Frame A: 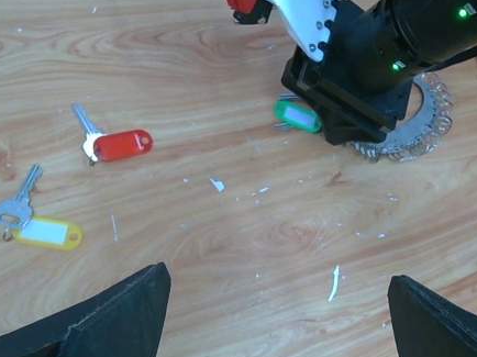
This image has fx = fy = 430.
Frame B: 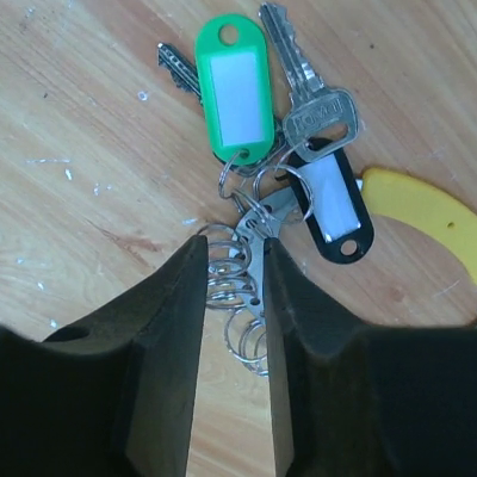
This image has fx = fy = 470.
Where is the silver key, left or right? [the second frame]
right
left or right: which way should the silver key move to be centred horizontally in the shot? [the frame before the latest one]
right
